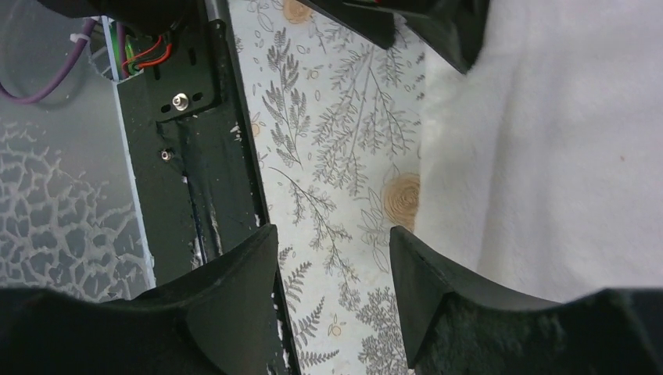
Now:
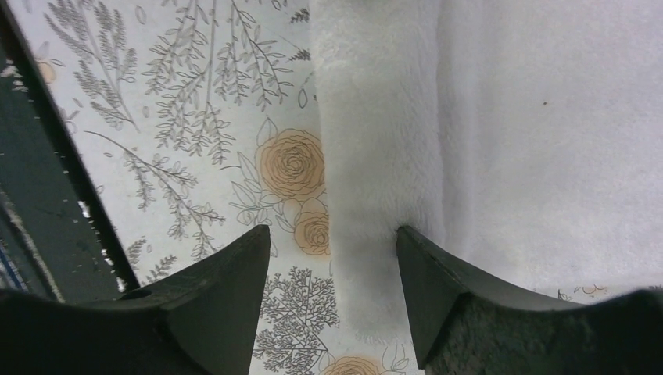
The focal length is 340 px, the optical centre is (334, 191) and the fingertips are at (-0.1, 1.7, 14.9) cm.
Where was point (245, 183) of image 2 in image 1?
[370, 211]
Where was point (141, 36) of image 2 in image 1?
[315, 108]
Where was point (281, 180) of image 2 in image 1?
[398, 211]
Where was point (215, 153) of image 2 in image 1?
[352, 187]
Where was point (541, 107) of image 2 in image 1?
[618, 162]
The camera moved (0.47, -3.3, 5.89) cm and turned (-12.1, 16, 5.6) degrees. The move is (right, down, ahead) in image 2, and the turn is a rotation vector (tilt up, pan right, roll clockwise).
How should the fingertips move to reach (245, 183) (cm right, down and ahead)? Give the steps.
Same point in image 1: (370, 211)
Lens distortion: small
Without the rotation = (370, 211) rotated by (12.1, -16, -5.6) degrees = (272, 139)
Parallax in y = 139 - 183 = -44 px
Pixels from centre = 139 - 191 = -52 px
Depth = (focal length · move down - pixels from centre · move ahead) / parallax = (340 · (-3.3) - (-52) · 5.89) / (-44) = (-1122 - (-306.28)) / (-44) = -815.72 / (-44) = 18.5 cm
Right of the camera = (x - centre x) · depth / focal length = (245 - 334) · 18.5 / 340 = -4.8 cm
Down from the camera = (y - centre y) · depth / focal length = (183 - 191) · 18.5 / 340 = -0.4 cm
Offset = (right, down, depth) - fingertips = (-4.8, -0.4, 18.5) - (-0.1, 1.7, 14.9) = (-4.7, -2.1, 3.6) cm
Between the fingers? no
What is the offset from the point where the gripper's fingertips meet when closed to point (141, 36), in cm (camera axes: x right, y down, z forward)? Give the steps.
Same point in image 1: (315, 108)
Lens distortion: small
Without the rotation = (315, 108) rotated by (12.1, -16, -5.6) degrees = (196, 26)
Parallax in x = 196 - 141 = 55 px
Pixels from centre = 196 - 334 = -138 px
Depth = (focal length · move right - pixels from centre · move ahead) / parallax = (340 · 0.47 - (-138) · 5.89) / 55 = (159.8 - (-812.82)) / 55 = 972.62 / 55 = 17.7 cm
Right of the camera ≈ -10.2 cm
Down from the camera ≈ -8.2 cm
Offset = (right, down, depth) - fingertips = (-10.2, -8.2, 17.7) - (-0.1, 1.7, 14.9) = (-10.1, -9.9, 2.8) cm
Between the fingers? no
